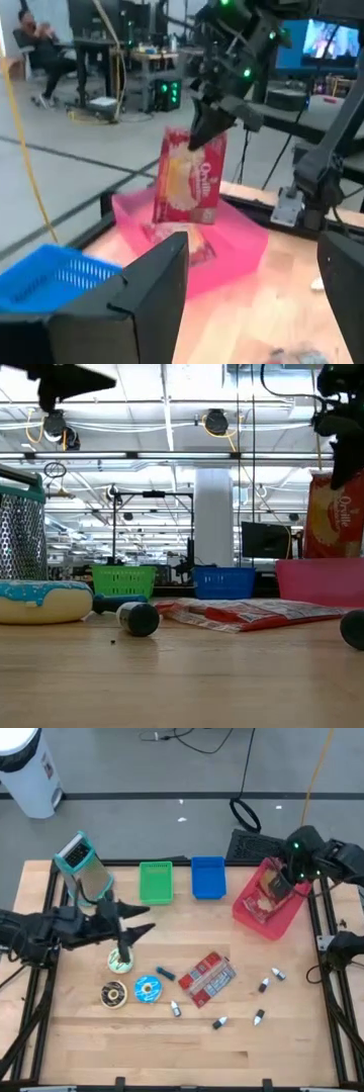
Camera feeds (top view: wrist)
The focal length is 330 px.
the hanging bag at column 194, row 182 L/R:
left
the hanging bag at column 194, row 182 distance along gripper axis (cm):
38
